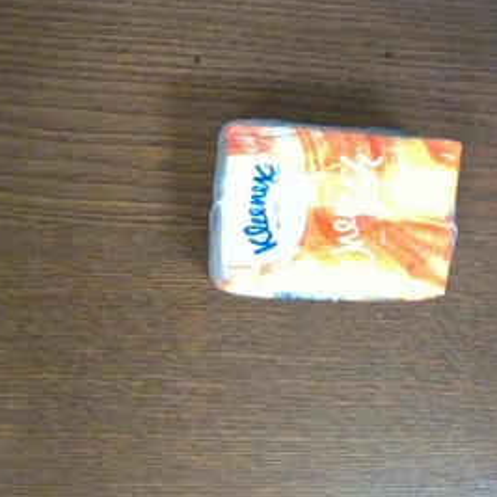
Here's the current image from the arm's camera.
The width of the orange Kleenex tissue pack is 52 millimetres.
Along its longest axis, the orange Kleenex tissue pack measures 77 millimetres.
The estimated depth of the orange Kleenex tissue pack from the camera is 188 millimetres.
